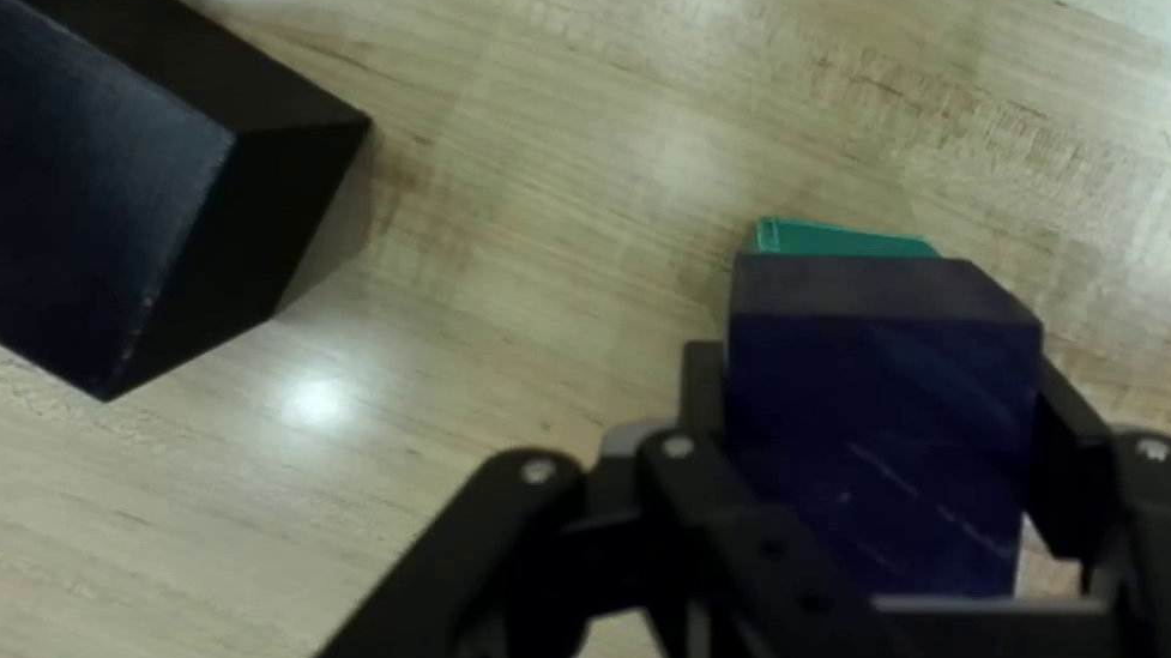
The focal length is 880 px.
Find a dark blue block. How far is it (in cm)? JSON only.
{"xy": [882, 409], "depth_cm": 14.3}
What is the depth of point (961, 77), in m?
0.23
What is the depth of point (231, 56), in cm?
21.2
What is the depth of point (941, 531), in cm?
14.7
